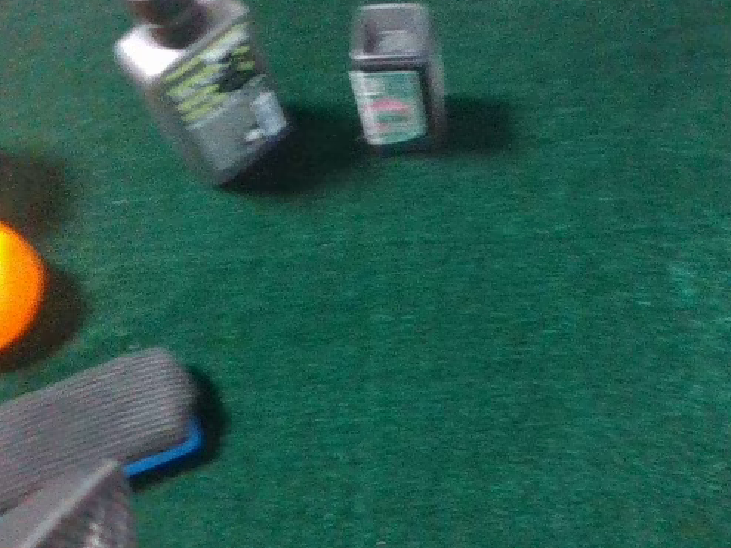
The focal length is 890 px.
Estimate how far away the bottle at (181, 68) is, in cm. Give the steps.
Actual size ~ 6.7 cm
Edges: (142, 94), (250, 25)
Size in pixels = sqrt((250 - 142)**2 + (94 - 25)**2) = 128 px
Distance = focal length * actual size / size in pixels = 890 * 6.7 / 128 = 46.6 cm
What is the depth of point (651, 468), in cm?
43.4
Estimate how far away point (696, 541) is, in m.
0.417
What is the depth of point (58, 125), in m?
0.568
